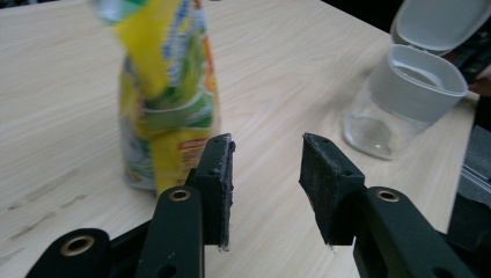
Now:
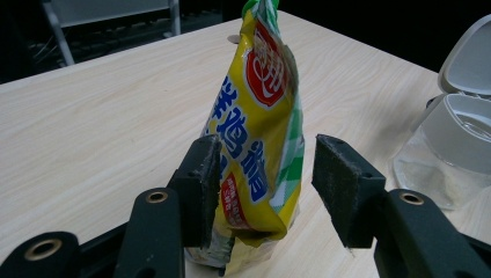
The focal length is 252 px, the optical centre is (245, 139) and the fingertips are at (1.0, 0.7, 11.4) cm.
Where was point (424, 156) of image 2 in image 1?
[370, 110]
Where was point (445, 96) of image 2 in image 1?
[391, 47]
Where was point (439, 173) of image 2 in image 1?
[383, 126]
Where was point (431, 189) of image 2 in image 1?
[375, 141]
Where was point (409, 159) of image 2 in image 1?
[358, 113]
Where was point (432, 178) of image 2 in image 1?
[377, 132]
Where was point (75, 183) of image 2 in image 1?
[21, 116]
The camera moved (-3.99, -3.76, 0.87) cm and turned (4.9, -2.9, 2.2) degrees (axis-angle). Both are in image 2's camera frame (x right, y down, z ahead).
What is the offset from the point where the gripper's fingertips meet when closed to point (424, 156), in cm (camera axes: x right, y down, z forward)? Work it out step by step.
In image 1: (370, 110)
Lens distortion: small
With the camera's turn undone = (370, 110) rotated by (-4.9, 2.9, -2.2) degrees = (385, 126)
Disparity in x = 385 - 424 = -39 px
Pixels from centre = 385 - 245 = 140 px
Depth = (focal length * move right - pixels from centre * move ahead) / disparity = (252 * (-3.99) - 140 * 0.87) / (-39) = (-1005.48 - 121.8) / (-39) = -1127.28 / (-39) = 28.9 cm
Right of the camera ≈ 20.7 cm
Down from the camera ≈ 2.1 cm
From the fingertips = (right, down, depth) - fingertips = (20.7, 2.1, 28.9) - (1.0, 0.7, 11.4) = (19.7, 1.4, 17.5) cm
Between the fingers? no
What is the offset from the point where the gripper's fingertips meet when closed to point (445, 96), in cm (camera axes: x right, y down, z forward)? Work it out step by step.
In image 1: (391, 47)
Lens distortion: small
With the camera's turn undone = (391, 47) rotated by (-4.9, 2.9, -2.2) degrees = (401, 63)
Disparity in x = 401 - 445 = -44 px
Pixels from centre = 401 - 245 = 156 px
Depth = (focal length * move right - pixels from centre * move ahead) / disparity = (252 * (-3.99) - 156 * 0.87) / (-44) = (-1005.48 - 135.72) / (-44) = -1141.2 / (-44) = 25.9 cm
Right of the camera ≈ 20.7 cm
Down from the camera ≈ -4.4 cm
From the fingertips = (right, down, depth) - fingertips = (20.7, -4.4, 25.9) - (1.0, 0.7, 11.4) = (19.7, -5.1, 14.5) cm
Between the fingers? no
